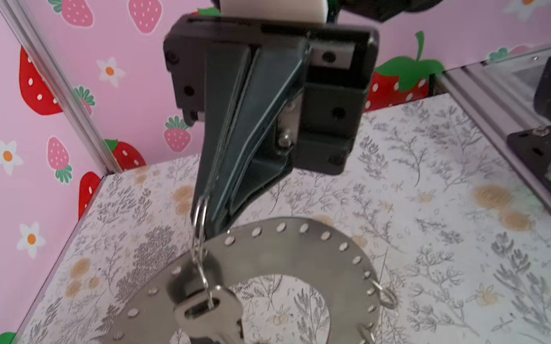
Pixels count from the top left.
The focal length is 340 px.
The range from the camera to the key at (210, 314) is 119 mm.
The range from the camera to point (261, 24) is 169 mm.
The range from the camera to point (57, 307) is 486 mm.
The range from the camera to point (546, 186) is 471 mm.
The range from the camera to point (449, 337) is 372 mm.
